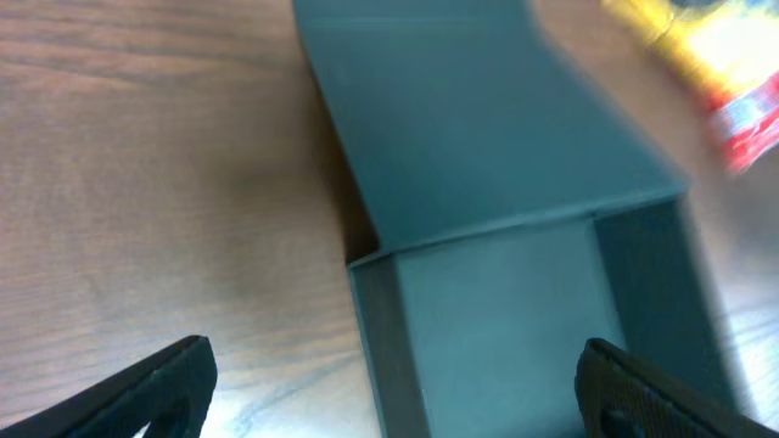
- To get the snack wrapper over to the dark teal matte box at <533, 259>, would it have to go right or left in the image?
A: left
B: right
- A
- Hey, if I nudge the gripper 50 cm forward, are the fingertips going to end up past the snack wrapper?
A: Yes
B: No
- A
- Would the fingertips undershoot the level of the dark teal matte box at <533, 259> were the gripper moved 40 cm forward along its axis?
A: Yes
B: No
- B
- Up or down in the image: which way must the snack wrapper move to reach the dark teal matte box at <533, 259>?
A: up
B: down
- B
